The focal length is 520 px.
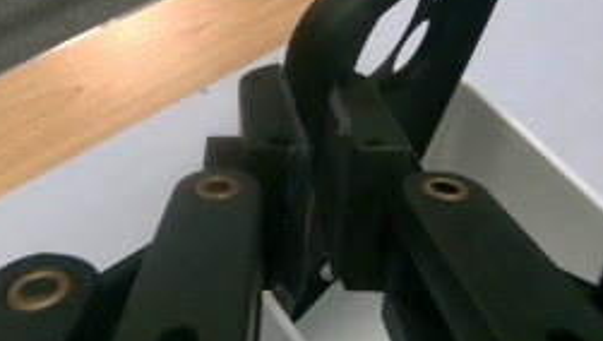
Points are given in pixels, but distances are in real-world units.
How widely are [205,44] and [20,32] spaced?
3.730 ft

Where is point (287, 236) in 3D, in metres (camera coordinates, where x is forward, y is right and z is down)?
(0.092, -0.003, 0.012)

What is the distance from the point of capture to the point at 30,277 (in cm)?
6.4

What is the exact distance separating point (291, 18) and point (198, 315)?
31.3cm

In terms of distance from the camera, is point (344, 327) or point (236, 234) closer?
point (236, 234)

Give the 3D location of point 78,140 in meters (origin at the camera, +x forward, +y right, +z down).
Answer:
(0.294, -0.130, -0.017)

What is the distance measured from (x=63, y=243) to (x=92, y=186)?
3.2 centimetres

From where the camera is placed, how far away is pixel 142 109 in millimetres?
306

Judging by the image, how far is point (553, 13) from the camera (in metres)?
0.328

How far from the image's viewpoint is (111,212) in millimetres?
248

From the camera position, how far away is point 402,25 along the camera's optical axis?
31.7cm

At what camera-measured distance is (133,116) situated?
30.3 centimetres

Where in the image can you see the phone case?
(416,27)

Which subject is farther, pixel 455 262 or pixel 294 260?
pixel 294 260

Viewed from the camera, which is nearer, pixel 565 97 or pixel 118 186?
pixel 118 186

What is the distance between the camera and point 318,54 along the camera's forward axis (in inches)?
4.00

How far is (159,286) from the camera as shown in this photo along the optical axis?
2.43 inches

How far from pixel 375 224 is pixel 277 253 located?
18 millimetres
